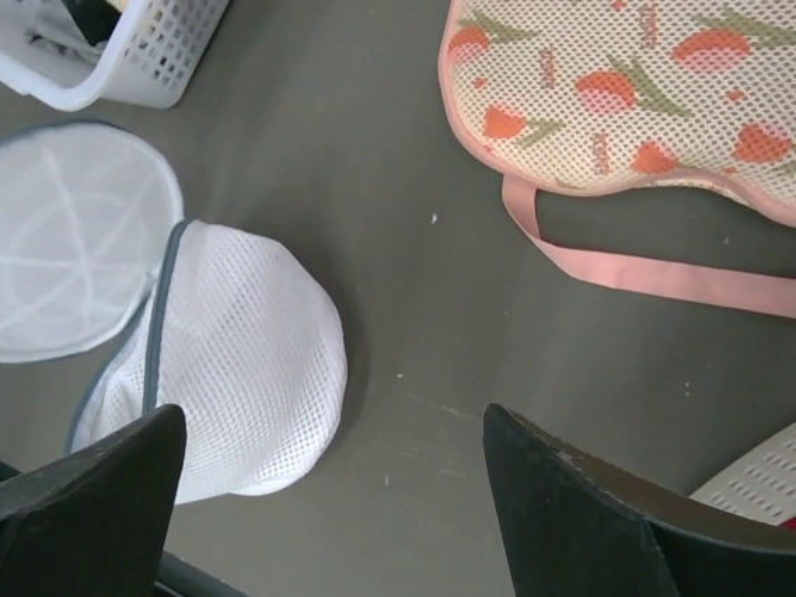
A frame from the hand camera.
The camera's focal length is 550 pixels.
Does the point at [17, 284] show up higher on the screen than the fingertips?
yes
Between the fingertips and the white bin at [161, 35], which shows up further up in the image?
the white bin at [161, 35]
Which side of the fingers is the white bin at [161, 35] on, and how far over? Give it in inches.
left by 4.7 inches
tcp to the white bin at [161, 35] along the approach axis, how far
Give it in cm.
31.4 centimeters
